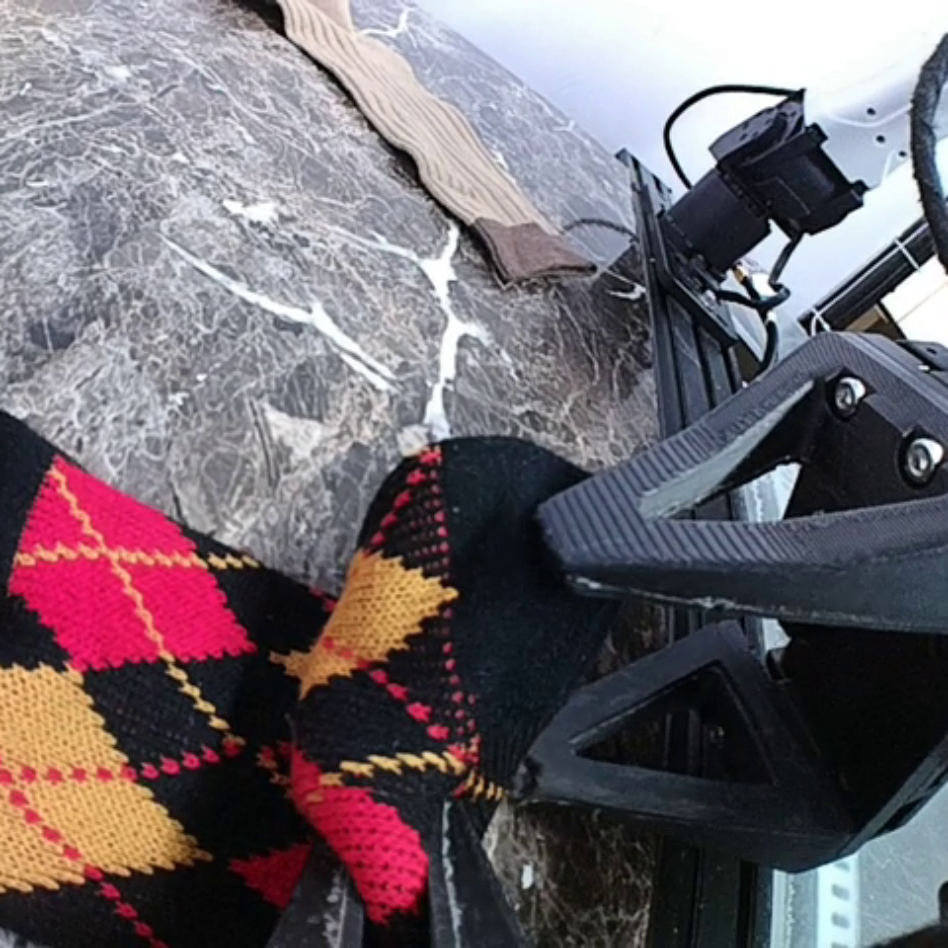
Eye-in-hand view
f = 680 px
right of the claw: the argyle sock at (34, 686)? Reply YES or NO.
NO
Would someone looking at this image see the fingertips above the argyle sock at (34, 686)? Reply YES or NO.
NO
